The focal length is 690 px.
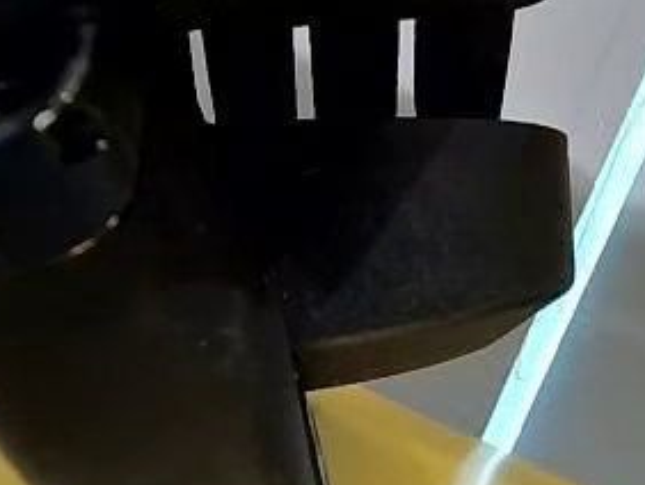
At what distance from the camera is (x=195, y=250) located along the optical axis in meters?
0.06

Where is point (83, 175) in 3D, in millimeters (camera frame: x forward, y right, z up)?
(55, -19, 5)

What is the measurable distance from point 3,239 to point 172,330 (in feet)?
0.06

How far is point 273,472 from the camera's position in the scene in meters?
0.07

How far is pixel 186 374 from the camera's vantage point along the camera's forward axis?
0.216 ft

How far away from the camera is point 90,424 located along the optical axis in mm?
65

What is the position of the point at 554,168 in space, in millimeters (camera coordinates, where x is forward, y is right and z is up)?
(85, 28, 9)

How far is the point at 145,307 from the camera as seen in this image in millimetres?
61

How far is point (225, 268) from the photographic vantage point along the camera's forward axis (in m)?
0.07

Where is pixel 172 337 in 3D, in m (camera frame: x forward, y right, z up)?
(0.063, -0.014, -0.009)

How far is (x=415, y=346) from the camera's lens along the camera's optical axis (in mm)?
81

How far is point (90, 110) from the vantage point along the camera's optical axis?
5.4 cm

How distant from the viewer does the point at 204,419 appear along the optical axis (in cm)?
6.9
